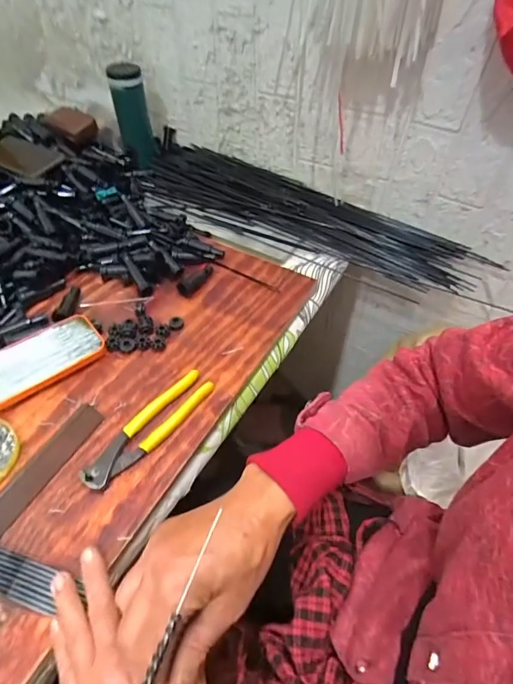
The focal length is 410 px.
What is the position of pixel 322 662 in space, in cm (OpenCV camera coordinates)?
(6.6, 32.2, 41.4)

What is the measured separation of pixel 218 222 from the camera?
2.406 ft

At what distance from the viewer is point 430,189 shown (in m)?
0.67

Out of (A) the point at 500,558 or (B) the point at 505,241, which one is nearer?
(A) the point at 500,558

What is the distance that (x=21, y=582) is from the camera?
352 mm

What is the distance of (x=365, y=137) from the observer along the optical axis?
67.0 cm

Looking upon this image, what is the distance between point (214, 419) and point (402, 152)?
0.52 meters

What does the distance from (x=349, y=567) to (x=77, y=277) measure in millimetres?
543

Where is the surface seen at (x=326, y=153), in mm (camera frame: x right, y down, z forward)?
(125, -336, 732)

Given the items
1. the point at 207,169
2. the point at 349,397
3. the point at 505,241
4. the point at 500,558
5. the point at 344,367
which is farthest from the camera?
the point at 344,367

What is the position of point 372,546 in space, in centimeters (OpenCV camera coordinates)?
(13.6, 23.9, 48.0)

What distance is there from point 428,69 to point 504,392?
0.50 meters

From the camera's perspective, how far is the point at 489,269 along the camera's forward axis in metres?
0.70

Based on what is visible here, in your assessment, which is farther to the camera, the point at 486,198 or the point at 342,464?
the point at 486,198

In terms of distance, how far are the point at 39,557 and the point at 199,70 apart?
0.80 m

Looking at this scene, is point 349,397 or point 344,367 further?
point 344,367

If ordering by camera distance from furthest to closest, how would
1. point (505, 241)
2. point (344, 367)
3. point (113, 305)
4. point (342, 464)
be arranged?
1. point (344, 367)
2. point (505, 241)
3. point (113, 305)
4. point (342, 464)

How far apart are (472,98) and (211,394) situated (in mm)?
529

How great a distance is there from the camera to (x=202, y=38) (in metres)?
0.70

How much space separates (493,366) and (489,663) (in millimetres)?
182

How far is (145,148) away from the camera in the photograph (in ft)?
2.69

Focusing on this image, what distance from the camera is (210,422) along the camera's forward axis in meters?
0.47

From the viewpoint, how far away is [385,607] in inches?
14.75
